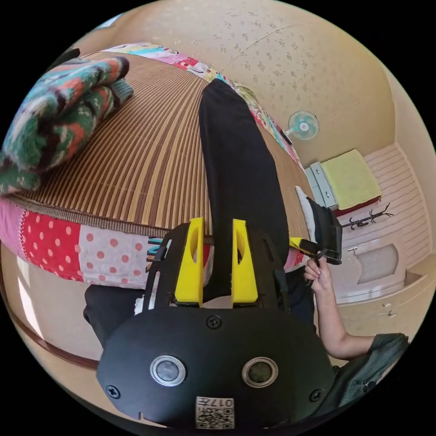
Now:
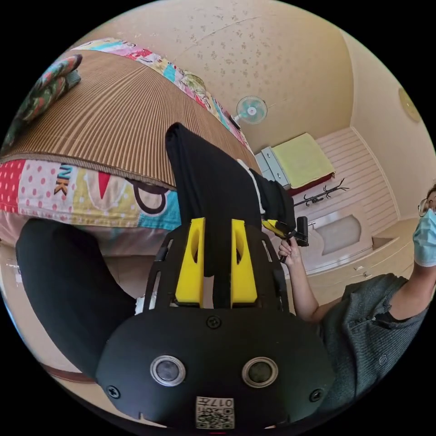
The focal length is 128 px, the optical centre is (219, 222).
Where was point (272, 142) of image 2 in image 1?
[321, 158]
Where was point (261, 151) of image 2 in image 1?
[310, 166]
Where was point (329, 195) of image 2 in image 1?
[374, 220]
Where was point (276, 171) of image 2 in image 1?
[325, 189]
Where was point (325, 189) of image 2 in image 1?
[371, 213]
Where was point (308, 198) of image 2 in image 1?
[353, 221]
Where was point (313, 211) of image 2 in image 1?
[356, 236]
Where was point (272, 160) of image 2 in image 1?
[321, 176]
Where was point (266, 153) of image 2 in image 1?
[315, 168]
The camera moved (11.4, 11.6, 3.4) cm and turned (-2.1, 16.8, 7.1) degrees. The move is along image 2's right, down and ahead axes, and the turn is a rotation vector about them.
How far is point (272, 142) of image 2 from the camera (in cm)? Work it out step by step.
In image 1: (321, 158)
Lens distortion: too large to triangulate
Depth by eye ≈ 219.9 cm
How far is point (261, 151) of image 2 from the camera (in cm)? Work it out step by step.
In image 1: (310, 166)
Lens distortion: too large to triangulate
Depth by eye ≈ 230.3 cm
